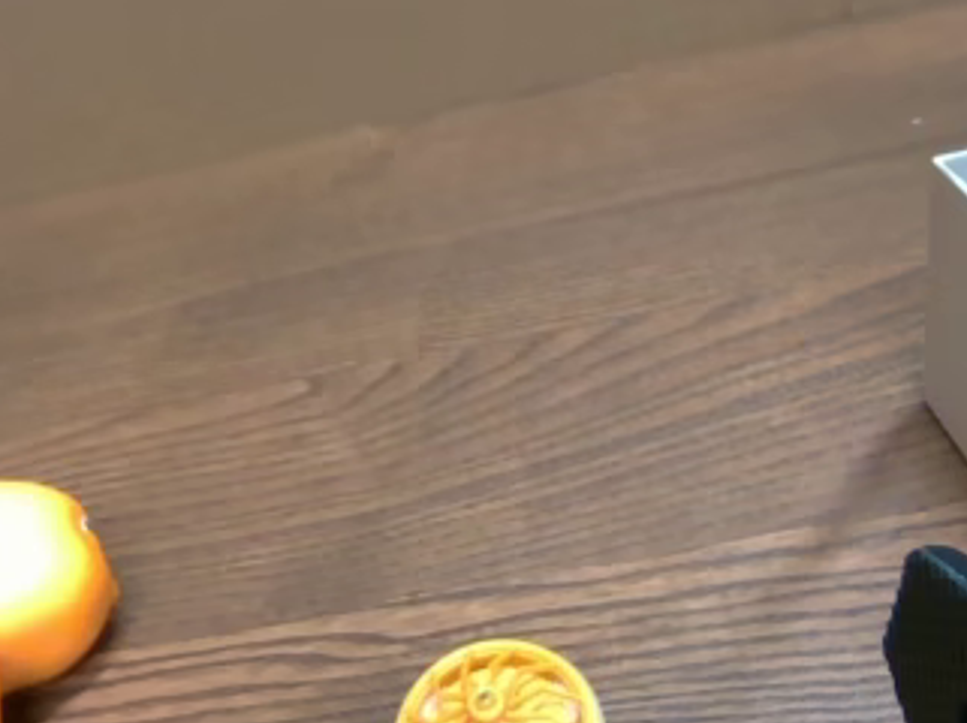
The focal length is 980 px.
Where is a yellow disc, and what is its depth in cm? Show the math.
Pixel: (501, 706)
Edges: (402, 704), (597, 704)
Size in the image = 597 - 402 = 195 px
Actual size ≈ 4.8 cm
Distance = focal length · actual size / size in the image = 980 · 4.8 / 195 = 24.1 cm
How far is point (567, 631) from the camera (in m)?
0.278
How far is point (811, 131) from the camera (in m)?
0.488
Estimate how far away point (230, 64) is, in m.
0.594
